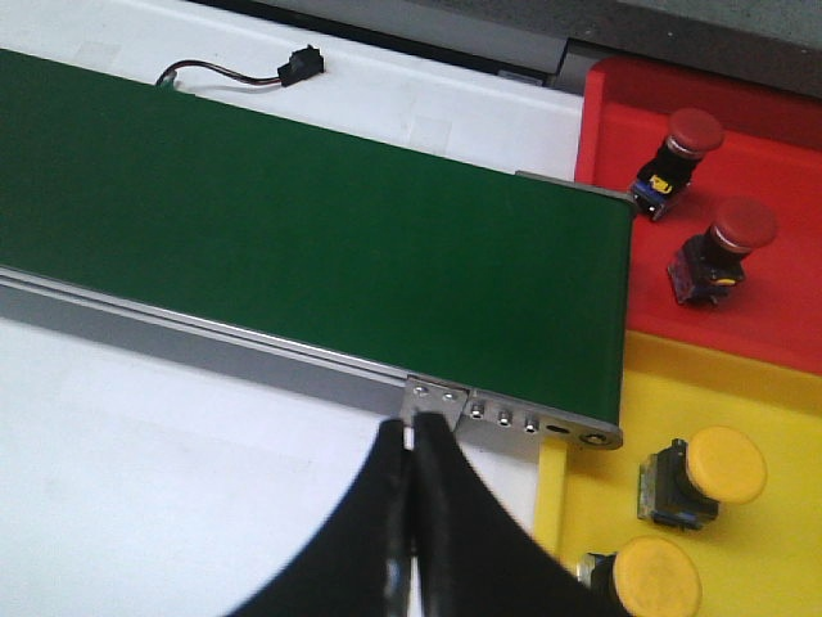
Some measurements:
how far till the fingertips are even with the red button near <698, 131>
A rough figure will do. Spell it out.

Thirty-four centimetres

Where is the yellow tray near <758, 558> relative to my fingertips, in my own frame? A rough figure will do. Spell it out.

Right by nineteen centimetres; down by nineteen centimetres; forward by nineteen centimetres

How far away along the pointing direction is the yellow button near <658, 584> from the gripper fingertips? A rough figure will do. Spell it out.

Twelve centimetres

